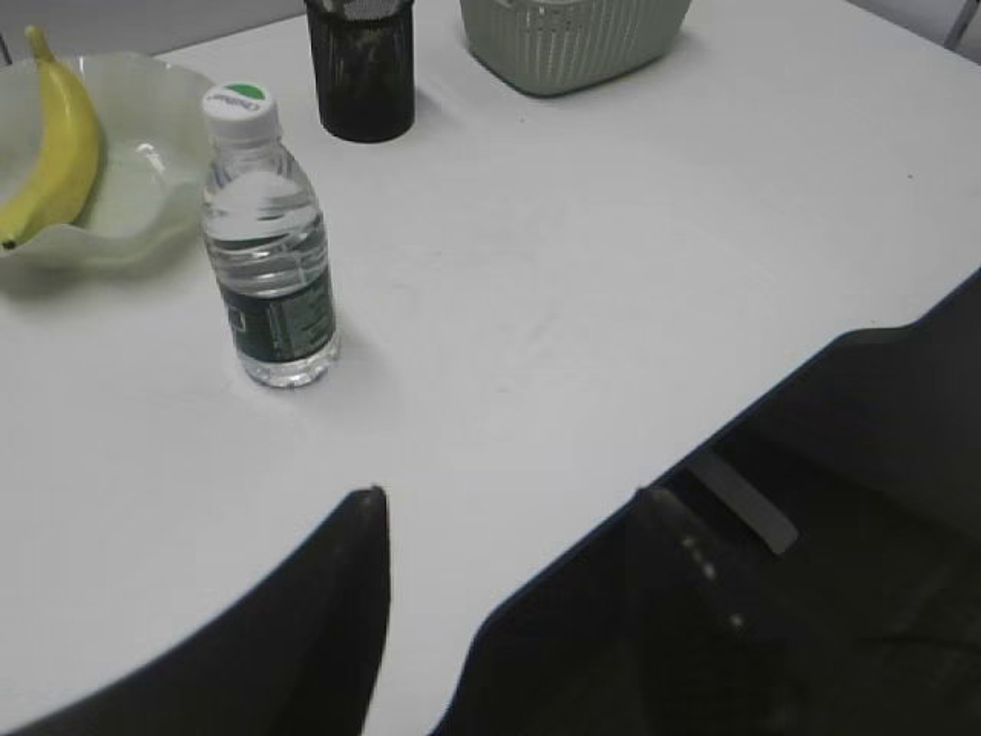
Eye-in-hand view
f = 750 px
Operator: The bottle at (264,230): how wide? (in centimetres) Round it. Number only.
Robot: 6
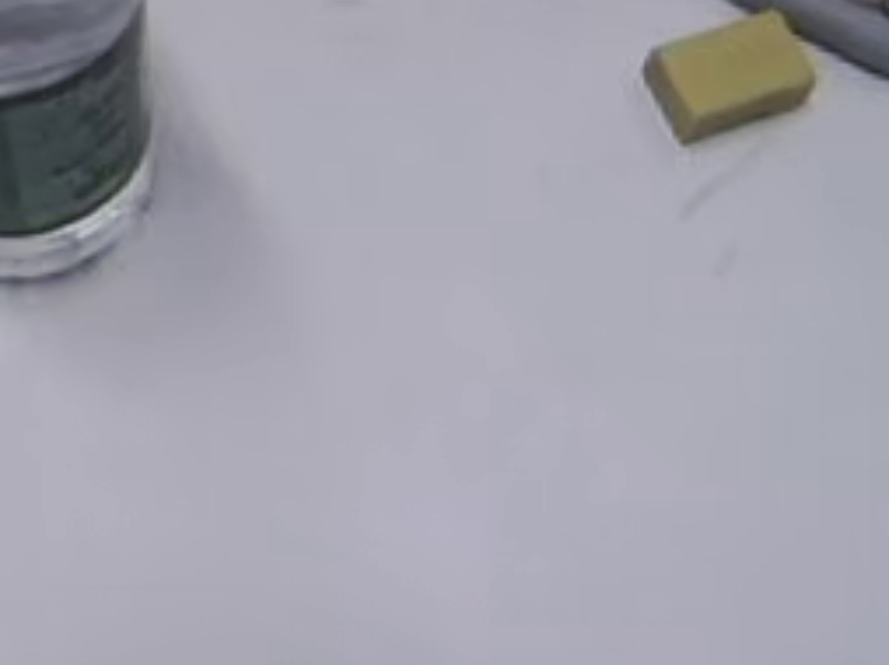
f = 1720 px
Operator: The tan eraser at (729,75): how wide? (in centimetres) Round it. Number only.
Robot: 2
